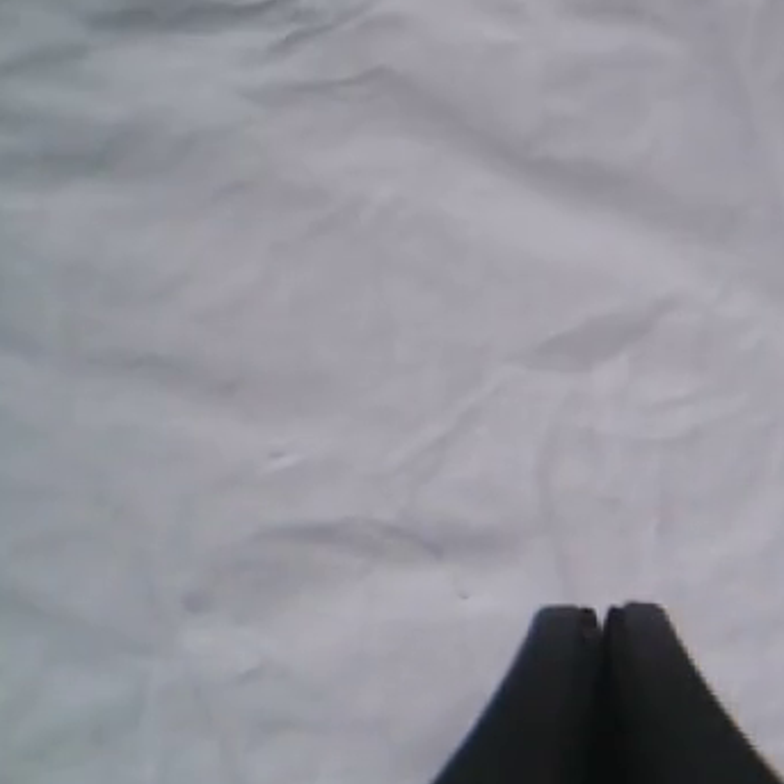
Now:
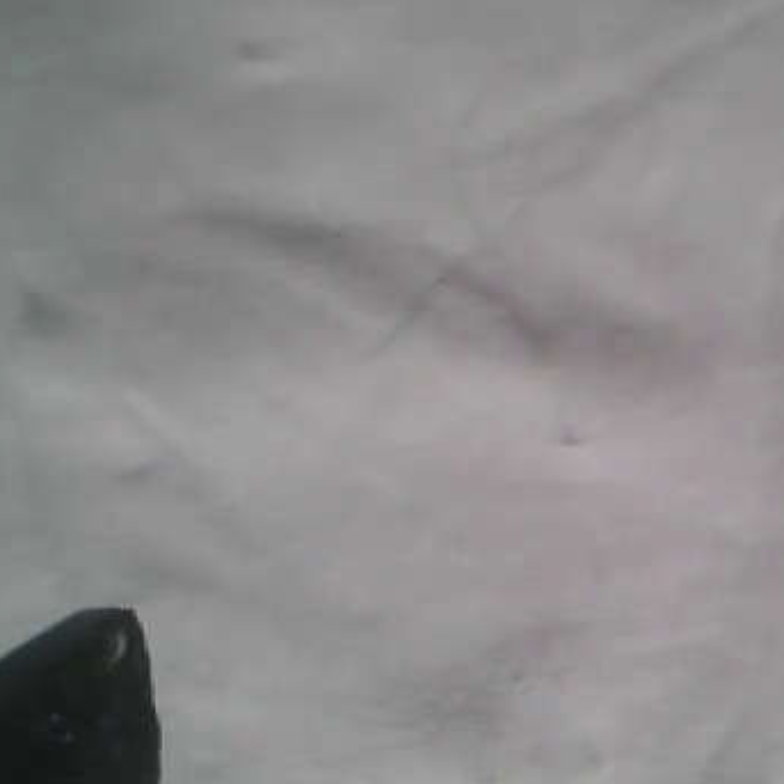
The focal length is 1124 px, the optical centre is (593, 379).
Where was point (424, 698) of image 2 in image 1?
[431, 760]
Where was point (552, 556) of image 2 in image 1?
[478, 665]
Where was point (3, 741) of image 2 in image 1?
on the gripper
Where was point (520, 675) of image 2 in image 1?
hidden
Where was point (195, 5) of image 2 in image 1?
[261, 448]
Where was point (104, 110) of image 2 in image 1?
[225, 505]
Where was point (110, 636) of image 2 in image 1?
on the gripper
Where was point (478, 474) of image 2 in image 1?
[434, 632]
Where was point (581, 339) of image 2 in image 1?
[467, 553]
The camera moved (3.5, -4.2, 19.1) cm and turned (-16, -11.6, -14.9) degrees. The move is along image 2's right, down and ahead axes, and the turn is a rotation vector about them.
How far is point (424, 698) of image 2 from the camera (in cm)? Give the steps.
In image 1: (431, 760)
Lens distortion: small
Without the rotation = (431, 760) rotated by (16, 11.6, 14.9) degrees = (614, 410)
Parallax in y = 410 - 698 = -288 px
Pixels from centre = 410 - 379 = 31 px
Depth = (focal length * move down - pixels from centre * move ahead) / parallax = (1124 * (-4.2) - 31 * 19.1) / (-288) = (-4720.8 - 592.1) / (-288) = -5312.9 / (-288) = 18.4 cm
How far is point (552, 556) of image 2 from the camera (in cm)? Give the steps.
In image 1: (478, 665)
Lens distortion: small
Without the rotation = (478, 665) rotated by (16, 11.6, 14.9) degrees = (678, 339)
Parallax in y = 339 - 556 = -217 px
Pixels from centre = 339 - 379 = -40 px
Depth = (focal length * move down - pixels from centre * move ahead) / parallax = (1124 * (-4.2) - (-40) * 19.1) / (-217) = (-4720.8 - (-764)) / (-217) = -3956.8 / (-217) = 18.2 cm
